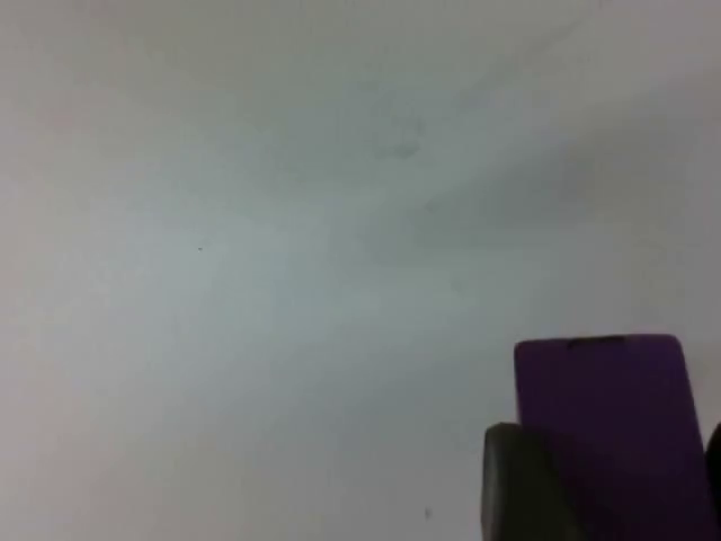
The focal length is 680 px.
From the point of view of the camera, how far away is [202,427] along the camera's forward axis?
20.7cm

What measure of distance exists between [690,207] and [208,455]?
15.2 centimetres

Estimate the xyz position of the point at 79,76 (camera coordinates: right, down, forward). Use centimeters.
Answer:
(-6.7, -5.1, 16.5)

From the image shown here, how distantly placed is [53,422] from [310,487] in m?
0.080

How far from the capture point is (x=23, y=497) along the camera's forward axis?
0.219 m

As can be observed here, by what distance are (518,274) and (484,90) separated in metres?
0.049

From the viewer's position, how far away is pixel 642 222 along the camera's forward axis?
176mm

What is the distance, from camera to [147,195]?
0.178 metres

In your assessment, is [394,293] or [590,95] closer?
[590,95]

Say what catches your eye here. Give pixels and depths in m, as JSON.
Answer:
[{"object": "purple block", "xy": [603, 411], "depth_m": 0.112}]

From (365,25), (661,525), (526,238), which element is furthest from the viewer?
(526,238)

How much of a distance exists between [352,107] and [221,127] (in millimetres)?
33

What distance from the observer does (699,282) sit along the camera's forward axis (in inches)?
7.17

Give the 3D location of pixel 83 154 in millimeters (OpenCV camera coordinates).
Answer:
(-69, -34, 174)

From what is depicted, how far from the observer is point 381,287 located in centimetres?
18.6

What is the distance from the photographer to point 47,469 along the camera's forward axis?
0.704 feet

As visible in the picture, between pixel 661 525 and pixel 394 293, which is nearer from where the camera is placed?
pixel 661 525

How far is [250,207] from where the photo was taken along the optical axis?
178 mm
